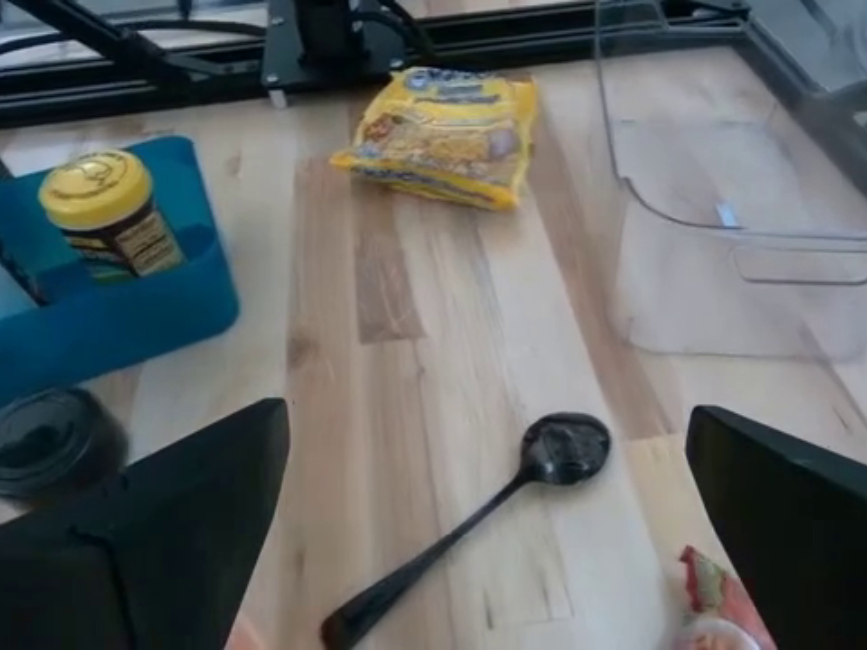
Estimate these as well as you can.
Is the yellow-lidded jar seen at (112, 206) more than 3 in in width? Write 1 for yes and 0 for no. 0
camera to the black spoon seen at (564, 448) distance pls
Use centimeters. 29.5 cm, roughly.
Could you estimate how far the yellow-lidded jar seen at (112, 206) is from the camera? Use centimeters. 27.8 cm or so.
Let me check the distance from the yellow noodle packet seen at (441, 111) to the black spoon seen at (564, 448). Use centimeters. About 26.0 cm.
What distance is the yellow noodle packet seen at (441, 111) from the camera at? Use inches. 16.7 in.
